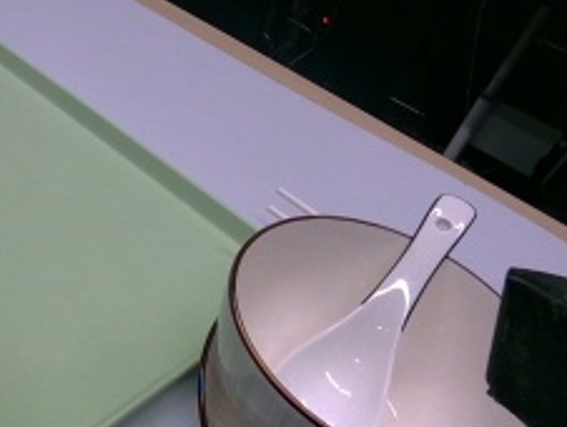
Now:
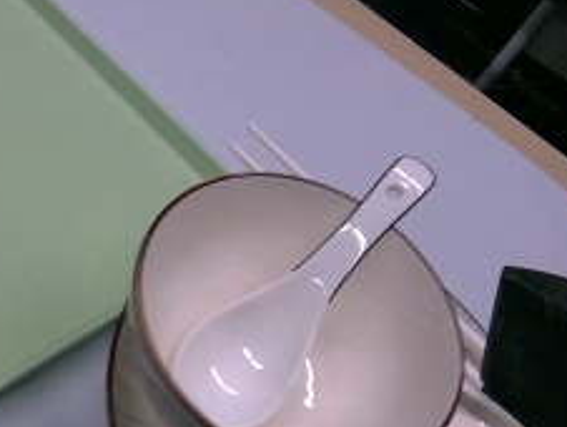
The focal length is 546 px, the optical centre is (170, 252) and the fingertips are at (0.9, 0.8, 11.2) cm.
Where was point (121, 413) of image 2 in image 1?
out of view
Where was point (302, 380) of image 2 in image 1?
[388, 415]
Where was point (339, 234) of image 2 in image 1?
[400, 267]
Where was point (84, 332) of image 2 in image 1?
[155, 389]
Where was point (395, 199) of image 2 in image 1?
[444, 231]
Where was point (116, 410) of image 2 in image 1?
out of view
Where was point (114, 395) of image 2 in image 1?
out of view
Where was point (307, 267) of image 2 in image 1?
[375, 299]
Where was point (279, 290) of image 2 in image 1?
[353, 322]
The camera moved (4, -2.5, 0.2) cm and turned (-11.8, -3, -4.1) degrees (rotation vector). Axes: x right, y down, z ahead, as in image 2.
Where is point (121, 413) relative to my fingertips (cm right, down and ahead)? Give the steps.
In image 1: out of view, so can't triangulate
Estimated depth ~ 18.6 cm
Right of the camera = (x - centre x) * depth / focal length = (121 - 170) * 18.6 / 546 = -1.7 cm
Down from the camera = (y - centre y) * depth / focal length = (413 - 252) * 18.6 / 546 = 5.5 cm
Offset = (right, down, depth) - fingertips = (-1.7, 5.5, 18.6) - (0.9, 0.8, 11.2) = (-2.6, 4.7, 7.4) cm
Between the fingers? no
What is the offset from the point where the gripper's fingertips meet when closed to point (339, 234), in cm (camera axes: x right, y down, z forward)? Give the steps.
In image 1: (400, 267)
Lens distortion: small
Without the rotation = (400, 267) rotated by (11.8, 3, 4.1) degrees = (440, 171)
Shift in x = 440 - 339 = 101 px
Pixels from centre = 440 - 170 = 270 px
Depth = (focal length * move right - pixels from centre * move ahead) / shift = (546 * 4 - 270 * 0.2) / 101 = (2184 - 54) / 101 = 2130 / 101 = 21.1 cm
Right of the camera = (x - centre x) * depth / focal length = (339 - 170) * 21.1 / 546 = 6.5 cm
Down from the camera = (y - centre y) * depth / focal length = (234 - 252) * 21.1 / 546 = -0.7 cm
Offset = (right, down, depth) - fingertips = (6.5, -0.7, 21.1) - (0.9, 0.8, 11.2) = (5.6, -1.5, 9.9) cm
Between the fingers? no
